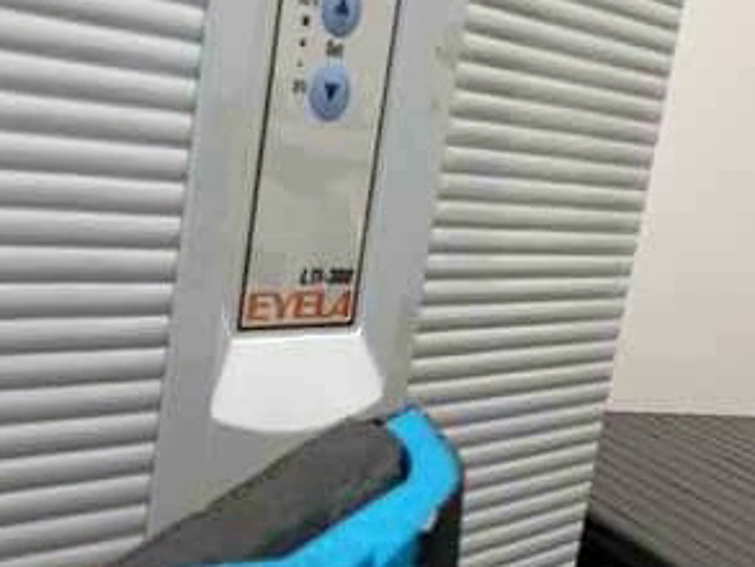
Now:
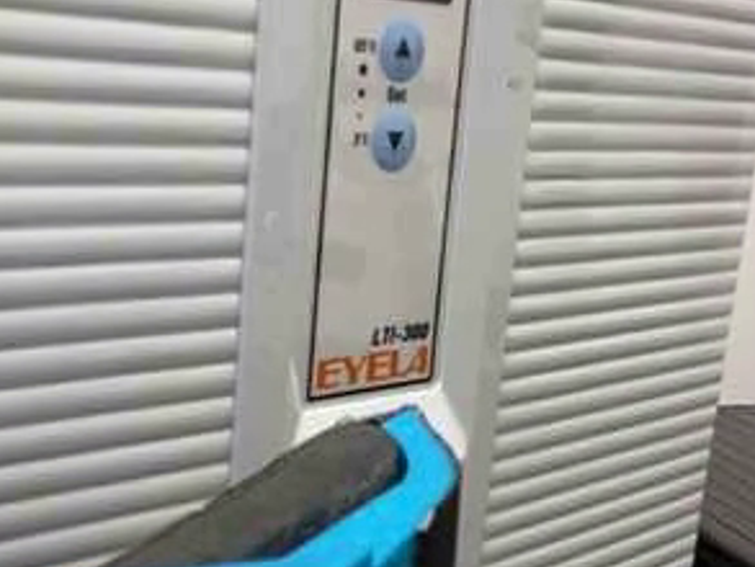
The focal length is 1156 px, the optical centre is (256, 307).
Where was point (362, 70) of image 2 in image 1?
[304, 22]
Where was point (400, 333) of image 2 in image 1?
[326, 276]
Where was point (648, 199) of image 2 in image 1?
[556, 178]
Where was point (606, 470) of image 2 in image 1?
[507, 432]
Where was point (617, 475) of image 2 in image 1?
[516, 438]
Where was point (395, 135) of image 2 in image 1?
[331, 87]
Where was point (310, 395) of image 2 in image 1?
[240, 326]
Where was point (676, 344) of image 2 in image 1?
[575, 318]
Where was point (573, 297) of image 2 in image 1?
[484, 262]
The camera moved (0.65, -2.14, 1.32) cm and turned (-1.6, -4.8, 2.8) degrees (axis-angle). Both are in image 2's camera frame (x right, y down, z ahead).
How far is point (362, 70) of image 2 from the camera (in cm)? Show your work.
In image 1: (304, 22)
Lens distortion: small
Without the rotation = (304, 22) rotated by (1.6, 4.8, -2.8) degrees = (387, -19)
Shift in y = -19 - 70 = -89 px
Pixels from centre = -19 - 307 = -326 px
Depth = (focal length * move down - pixels from centre * move ahead) / shift = (1156 * (-2.14) - (-326) * 1.32) / (-89) = (-2473.84 - (-430.32)) / (-89) = -2043.52 / (-89) = 23.0 cm
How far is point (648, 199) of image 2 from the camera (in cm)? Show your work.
In image 1: (556, 178)
Lens distortion: small
Without the rotation = (556, 178) rotated by (1.6, 4.8, -2.8) degrees = (655, 124)
Shift in y = 124 - 199 = -75 px
Pixels from centre = 124 - 307 = -183 px
Depth = (focal length * move down - pixels from centre * move ahead) / shift = (1156 * (-2.14) - (-183) * 1.32) / (-75) = (-2473.84 - (-241.56)) / (-75) = -2232.28 / (-75) = 29.8 cm
